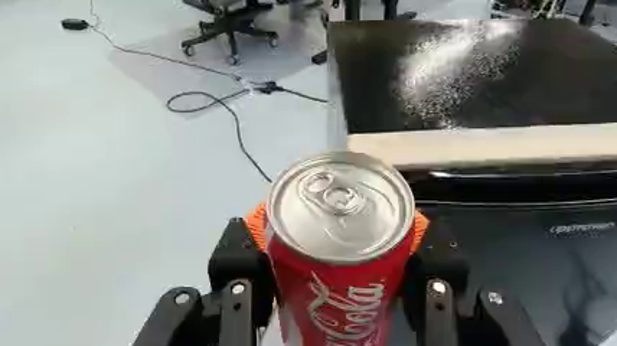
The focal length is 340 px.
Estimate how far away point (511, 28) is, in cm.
62.6
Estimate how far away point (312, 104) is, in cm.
184.7
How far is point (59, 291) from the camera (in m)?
1.021
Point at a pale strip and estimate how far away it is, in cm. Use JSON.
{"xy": [547, 146], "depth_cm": 36.1}
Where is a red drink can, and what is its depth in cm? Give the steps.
Pixel: (340, 287)
Edge pixels: (273, 267), (402, 267)
Apparent size = 402 - 273 = 129 px
True size ≈ 5.0 cm
Distance from the camera = focal length × true size / apparent size = 340 × 5.0 / 129 = 13.2 cm
